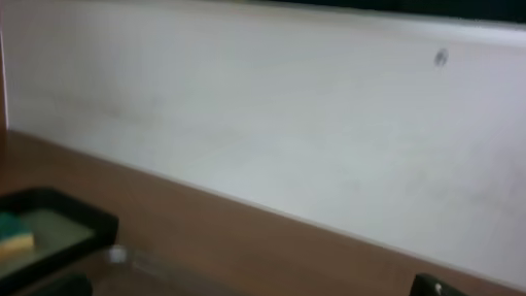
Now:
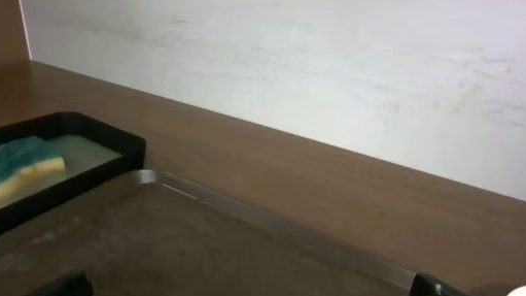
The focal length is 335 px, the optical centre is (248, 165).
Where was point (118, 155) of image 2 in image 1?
[90, 233]
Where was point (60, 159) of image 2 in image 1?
[29, 236]
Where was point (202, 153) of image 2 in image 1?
[173, 228]
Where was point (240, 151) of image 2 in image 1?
[211, 226]
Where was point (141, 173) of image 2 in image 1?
[112, 252]
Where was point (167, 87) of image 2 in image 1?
[142, 160]
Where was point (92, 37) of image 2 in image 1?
[72, 111]
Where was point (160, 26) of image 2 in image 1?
[139, 104]
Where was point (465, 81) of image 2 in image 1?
[414, 165]
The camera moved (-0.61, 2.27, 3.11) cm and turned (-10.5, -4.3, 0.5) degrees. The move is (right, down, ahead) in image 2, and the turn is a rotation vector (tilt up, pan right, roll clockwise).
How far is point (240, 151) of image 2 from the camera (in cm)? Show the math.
Match in image 1: (211, 226)
Lens distortion: small
Without the rotation = (211, 226) rotated by (10.5, 4.3, -0.5) degrees = (237, 164)
Disparity in y = 164 − 151 = 13 px
Pixels from centre = 164 − 165 = -1 px
Depth = (focal length × move down − pixels from centre × move ahead) ÷ disparity = (335 × 2.27 − (-1) × 3.11) ÷ 13 = (760.45 − (-3.11)) ÷ 13 = 763.56 ÷ 13 = 58.7 cm
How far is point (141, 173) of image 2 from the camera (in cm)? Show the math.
Match in image 1: (112, 252)
Lens distortion: small
Without the rotation = (112, 252) rotated by (10.5, 4.3, -0.5) degrees = (144, 188)
Disparity in y = 188 − 173 = 15 px
Pixels from centre = 188 − 165 = 23 px
Depth = (focal length × move down − pixels from centre × move ahead) ÷ disparity = (335 × 2.27 − 23 × 3.11) ÷ 15 = (760.45 − 71.53) ÷ 15 = 688.92 ÷ 15 = 45.9 cm
